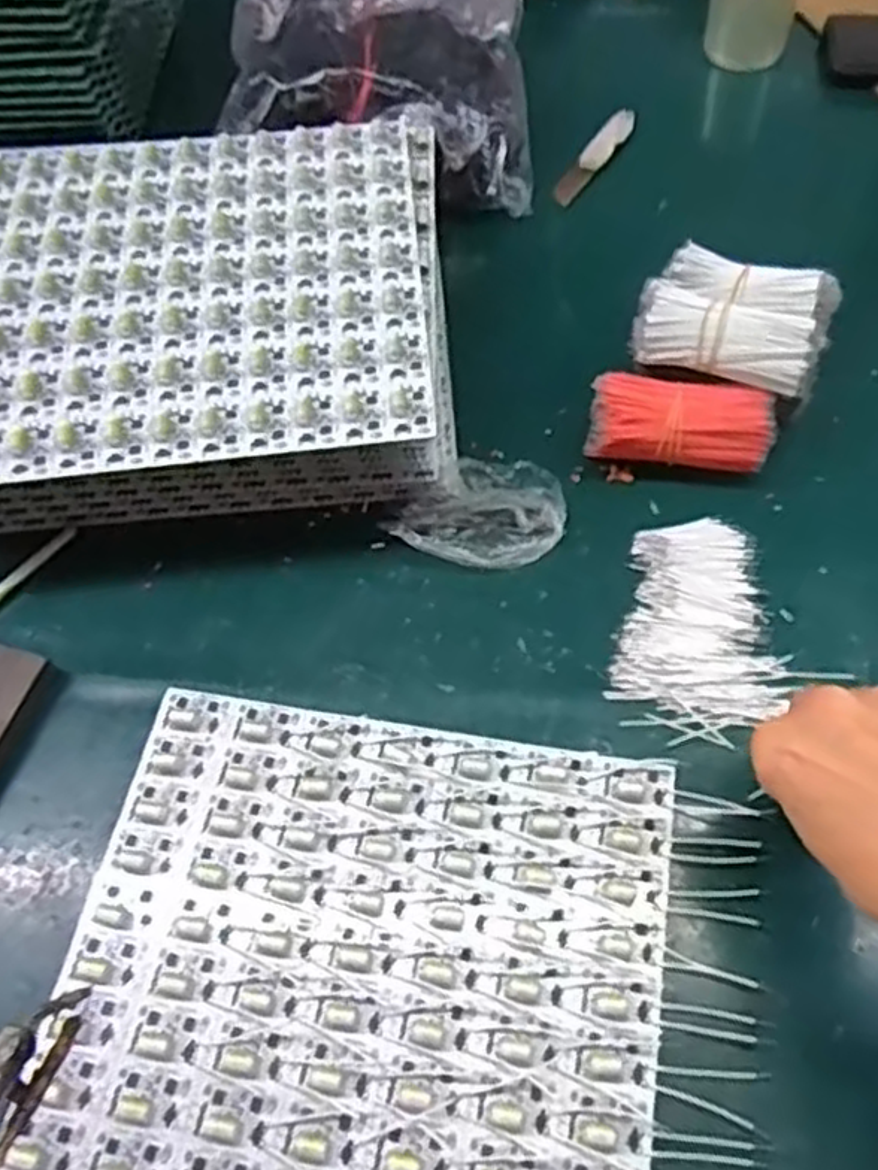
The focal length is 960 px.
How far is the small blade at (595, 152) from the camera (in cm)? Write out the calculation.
Opposite edges: (633, 110), (556, 202)
Actual span ≈ 8.1 cm
Span in the image = √((633 − 556)² + (202 − 110)²) = 120 px
Depth = focal length × actual span / span in the image = 960 × 8.1 / 120 = 64.8 cm
